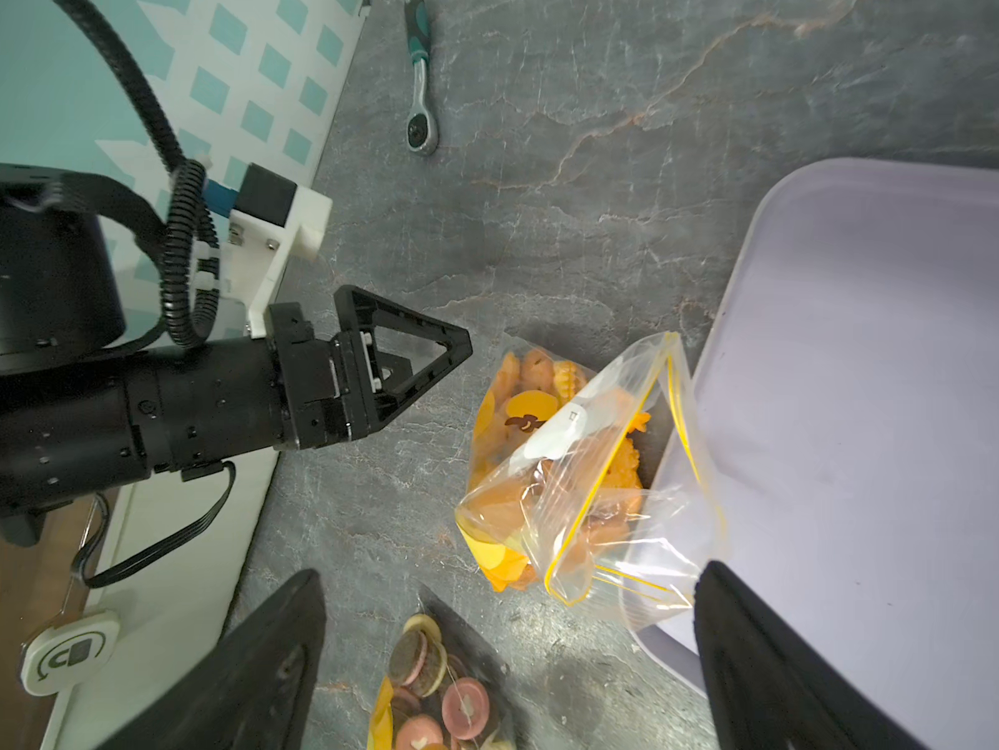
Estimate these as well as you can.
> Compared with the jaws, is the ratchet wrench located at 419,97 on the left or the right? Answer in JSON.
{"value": "left"}
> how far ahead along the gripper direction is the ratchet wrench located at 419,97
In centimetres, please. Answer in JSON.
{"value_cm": 37.3}
